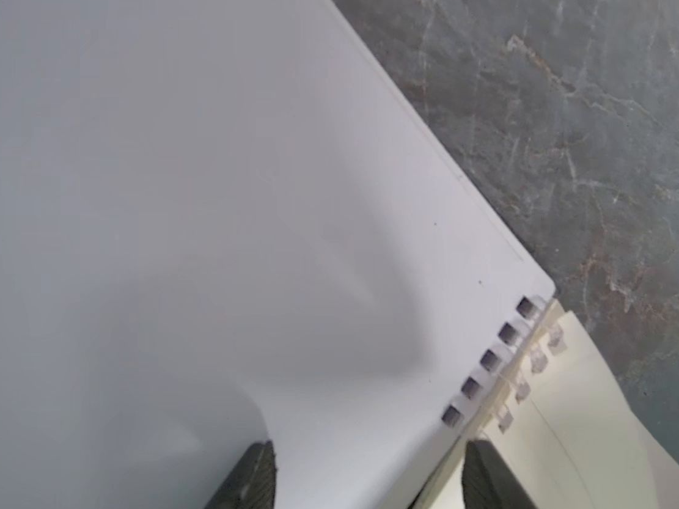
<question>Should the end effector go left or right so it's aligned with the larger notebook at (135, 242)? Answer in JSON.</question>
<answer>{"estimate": "left"}</answer>
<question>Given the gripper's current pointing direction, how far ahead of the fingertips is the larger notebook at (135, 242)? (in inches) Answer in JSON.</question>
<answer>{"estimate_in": 0.4}</answer>
